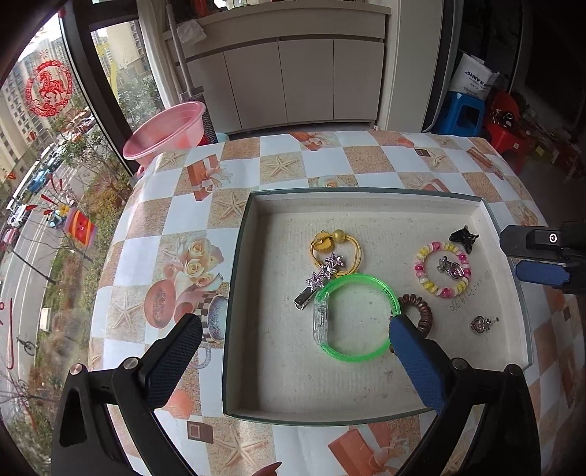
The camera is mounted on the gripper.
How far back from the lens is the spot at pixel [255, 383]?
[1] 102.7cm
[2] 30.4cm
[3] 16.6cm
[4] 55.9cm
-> [3]
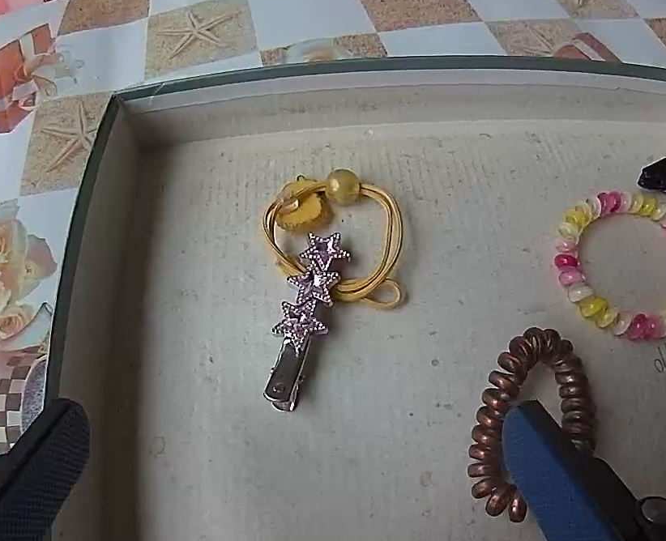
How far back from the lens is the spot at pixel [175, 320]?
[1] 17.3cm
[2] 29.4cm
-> [1]
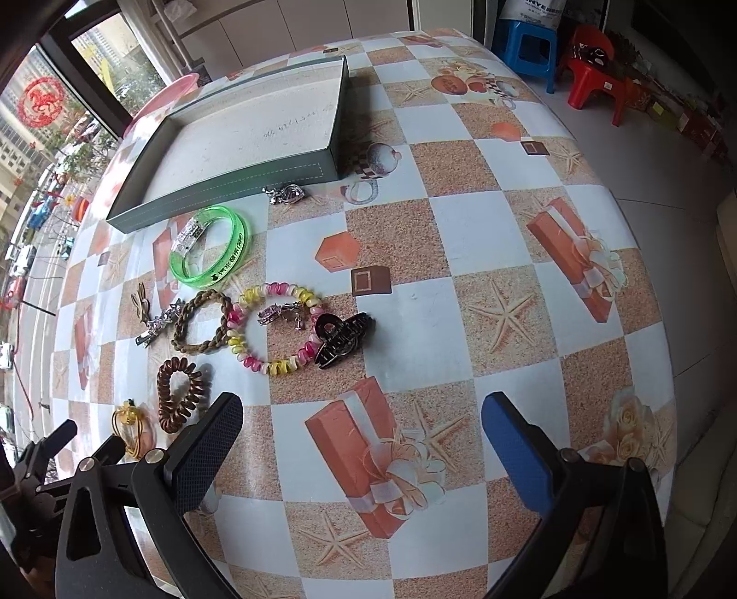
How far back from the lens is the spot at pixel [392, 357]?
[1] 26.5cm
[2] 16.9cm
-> [2]
